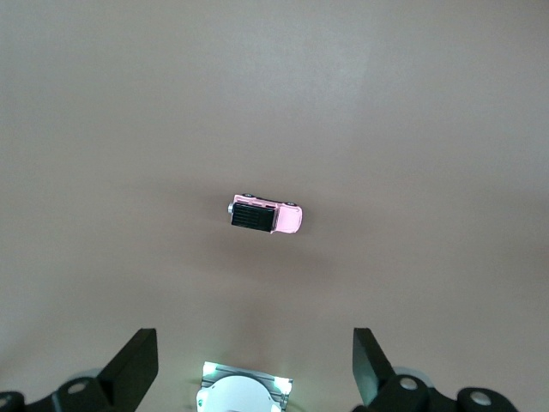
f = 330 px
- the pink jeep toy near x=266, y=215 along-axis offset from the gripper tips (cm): 41
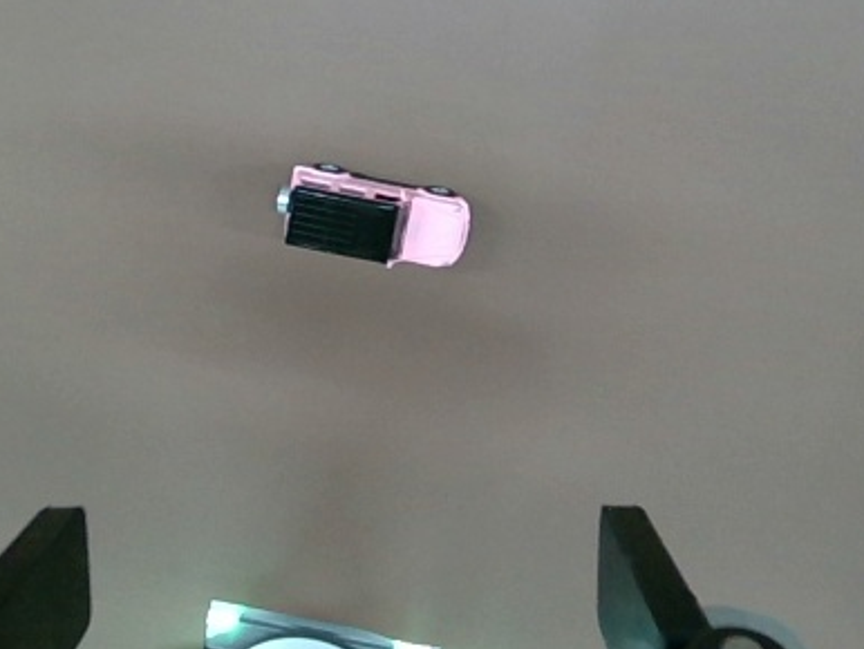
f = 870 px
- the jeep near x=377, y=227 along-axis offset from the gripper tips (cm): 41
